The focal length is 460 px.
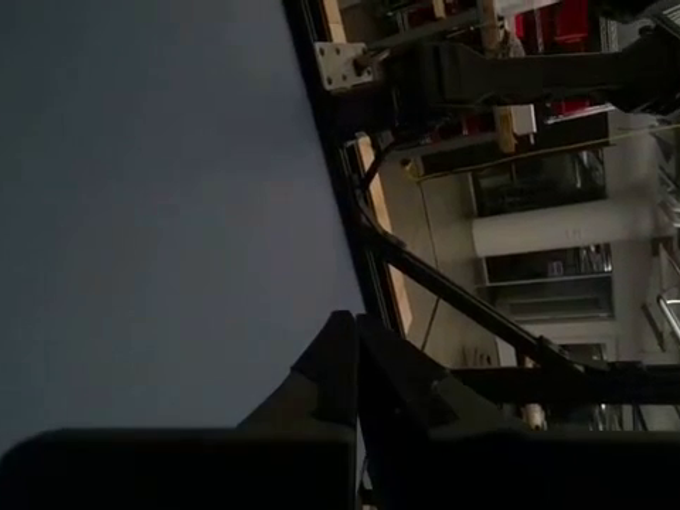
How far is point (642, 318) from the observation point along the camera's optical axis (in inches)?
178.73

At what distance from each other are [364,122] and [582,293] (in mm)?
4805

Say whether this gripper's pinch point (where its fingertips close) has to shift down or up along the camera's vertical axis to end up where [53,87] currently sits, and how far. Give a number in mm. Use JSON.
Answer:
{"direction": "up", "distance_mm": 105}

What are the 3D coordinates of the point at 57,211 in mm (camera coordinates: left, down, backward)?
(138, -21, -217)

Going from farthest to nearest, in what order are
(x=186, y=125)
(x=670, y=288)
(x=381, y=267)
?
1. (x=670, y=288)
2. (x=381, y=267)
3. (x=186, y=125)

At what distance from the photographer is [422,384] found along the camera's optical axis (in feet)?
0.234

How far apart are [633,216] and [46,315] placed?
5.092 m

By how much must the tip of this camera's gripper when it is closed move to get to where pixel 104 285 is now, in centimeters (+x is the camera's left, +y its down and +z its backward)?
(13.0, -0.4, -12.6)

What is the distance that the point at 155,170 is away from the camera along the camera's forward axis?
0.919ft

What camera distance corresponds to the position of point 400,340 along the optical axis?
90 mm

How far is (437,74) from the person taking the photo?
463mm

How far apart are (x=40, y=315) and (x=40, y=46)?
0.133 metres

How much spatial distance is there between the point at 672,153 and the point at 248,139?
4.950 m

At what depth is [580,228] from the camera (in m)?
4.525

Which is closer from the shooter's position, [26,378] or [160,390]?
[26,378]

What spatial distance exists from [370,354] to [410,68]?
45.0 cm

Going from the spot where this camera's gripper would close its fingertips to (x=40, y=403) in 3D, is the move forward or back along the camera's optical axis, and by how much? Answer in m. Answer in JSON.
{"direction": "forward", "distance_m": 0.087}

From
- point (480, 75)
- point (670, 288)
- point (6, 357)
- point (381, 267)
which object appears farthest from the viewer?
point (670, 288)

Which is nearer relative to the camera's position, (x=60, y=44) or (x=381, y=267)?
(x=60, y=44)

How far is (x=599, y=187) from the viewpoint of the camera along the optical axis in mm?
4433

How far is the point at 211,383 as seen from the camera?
0.303 metres

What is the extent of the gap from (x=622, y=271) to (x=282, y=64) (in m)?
4.928

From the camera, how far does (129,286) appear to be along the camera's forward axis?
25.1cm

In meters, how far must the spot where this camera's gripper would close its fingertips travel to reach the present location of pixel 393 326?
0.519

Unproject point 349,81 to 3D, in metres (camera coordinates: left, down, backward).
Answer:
(-0.011, -0.216, -0.574)

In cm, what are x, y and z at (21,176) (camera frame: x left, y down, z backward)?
(14.6, -3.6, -20.3)

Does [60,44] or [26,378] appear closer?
[26,378]
